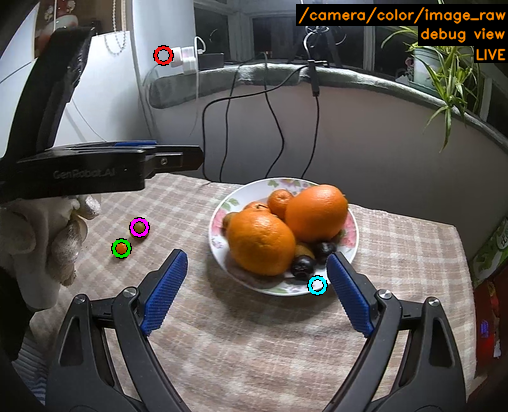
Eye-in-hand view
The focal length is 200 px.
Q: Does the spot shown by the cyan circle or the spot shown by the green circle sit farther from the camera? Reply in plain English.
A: That would be the spot shown by the green circle.
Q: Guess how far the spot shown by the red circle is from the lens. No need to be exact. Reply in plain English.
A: Close to 46 centimetres.
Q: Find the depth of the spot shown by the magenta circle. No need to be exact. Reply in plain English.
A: The depth is 24 centimetres.
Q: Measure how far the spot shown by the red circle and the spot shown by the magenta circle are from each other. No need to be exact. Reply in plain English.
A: Somewhere around 57 centimetres.
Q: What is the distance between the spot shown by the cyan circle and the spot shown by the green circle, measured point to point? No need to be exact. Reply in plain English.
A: I'd say 25 centimetres.
